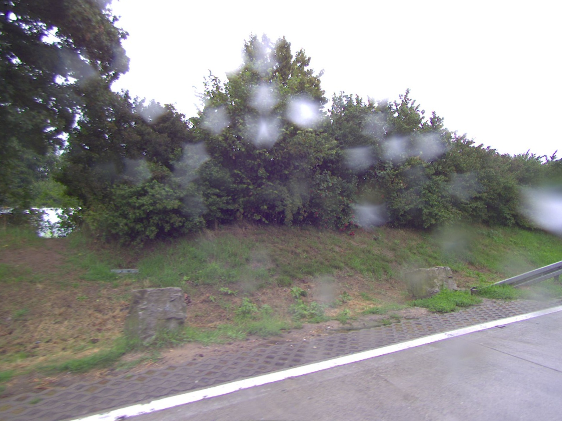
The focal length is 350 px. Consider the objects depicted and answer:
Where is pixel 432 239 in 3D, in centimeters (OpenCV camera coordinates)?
(504, 95, 1171)

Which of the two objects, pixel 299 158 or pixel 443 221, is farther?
pixel 443 221

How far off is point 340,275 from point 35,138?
826cm

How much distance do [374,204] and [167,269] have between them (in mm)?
7671

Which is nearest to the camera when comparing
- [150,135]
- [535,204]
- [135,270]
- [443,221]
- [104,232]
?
[135,270]

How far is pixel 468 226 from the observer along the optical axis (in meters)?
13.8

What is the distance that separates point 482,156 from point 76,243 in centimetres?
1444

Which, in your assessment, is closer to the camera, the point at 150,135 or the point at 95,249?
the point at 95,249

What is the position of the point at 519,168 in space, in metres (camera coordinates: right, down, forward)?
(10.89, -1.83, 16.21)

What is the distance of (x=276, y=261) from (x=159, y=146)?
4014 millimetres

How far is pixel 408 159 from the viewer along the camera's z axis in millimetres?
11451

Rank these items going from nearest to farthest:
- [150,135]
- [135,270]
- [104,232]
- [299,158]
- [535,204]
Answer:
[135,270] → [104,232] → [150,135] → [299,158] → [535,204]

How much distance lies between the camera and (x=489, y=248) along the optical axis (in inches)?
484

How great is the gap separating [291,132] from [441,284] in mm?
5147

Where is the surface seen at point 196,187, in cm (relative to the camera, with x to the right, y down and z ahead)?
(-204, -52, 825)

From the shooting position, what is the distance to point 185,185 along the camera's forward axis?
7.76 m

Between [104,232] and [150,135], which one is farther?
[150,135]

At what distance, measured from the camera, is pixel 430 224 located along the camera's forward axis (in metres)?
12.3

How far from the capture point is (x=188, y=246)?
7787 mm

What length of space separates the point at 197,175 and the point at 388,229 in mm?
6722

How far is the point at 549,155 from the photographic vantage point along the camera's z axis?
18.3 m

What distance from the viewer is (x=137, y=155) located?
8348 millimetres

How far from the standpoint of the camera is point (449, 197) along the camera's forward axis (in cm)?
1245
